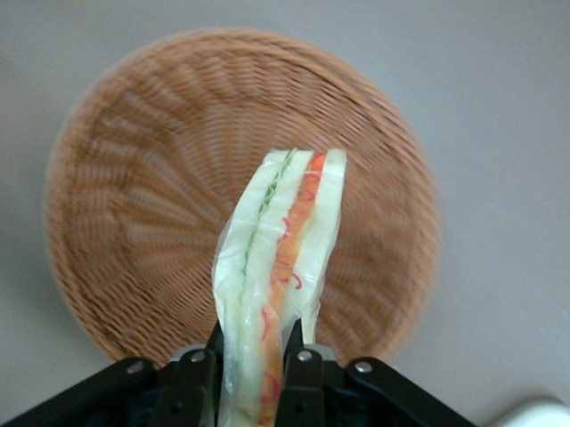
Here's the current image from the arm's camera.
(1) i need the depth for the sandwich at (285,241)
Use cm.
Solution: 14.7 cm
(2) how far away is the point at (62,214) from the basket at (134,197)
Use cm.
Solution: 5.6 cm
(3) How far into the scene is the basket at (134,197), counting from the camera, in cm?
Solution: 29.9 cm
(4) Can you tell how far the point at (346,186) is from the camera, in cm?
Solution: 28.4 cm
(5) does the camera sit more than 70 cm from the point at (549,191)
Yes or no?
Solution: No
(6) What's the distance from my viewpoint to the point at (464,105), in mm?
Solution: 274 mm
